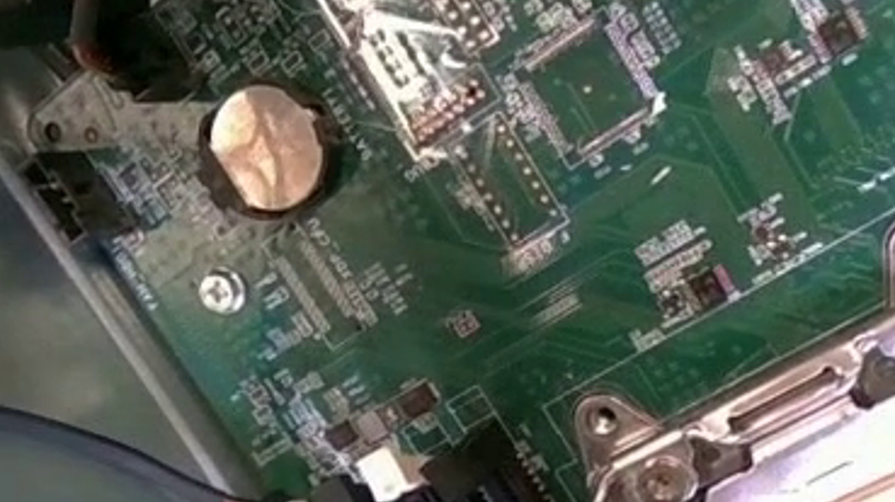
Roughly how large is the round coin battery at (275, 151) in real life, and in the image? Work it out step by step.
Real size: about 2.1 cm
Edges: (236, 90), (308, 202)
Size in pixels = sqrt((308 - 236)^2 + (202 - 90)^2) = 133 px
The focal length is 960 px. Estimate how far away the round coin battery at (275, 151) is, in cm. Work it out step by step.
Distance = focal length * real size / size in pixels = 960 * 2.1 / 133 = 15.2 cm
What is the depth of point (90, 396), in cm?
15.7
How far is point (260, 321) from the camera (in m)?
0.169
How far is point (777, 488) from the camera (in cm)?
14.8
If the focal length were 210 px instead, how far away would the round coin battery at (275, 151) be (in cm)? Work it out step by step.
Distance = focal length * real size / size in pixels = 210 * 2.1 / 133 = 3.3 cm
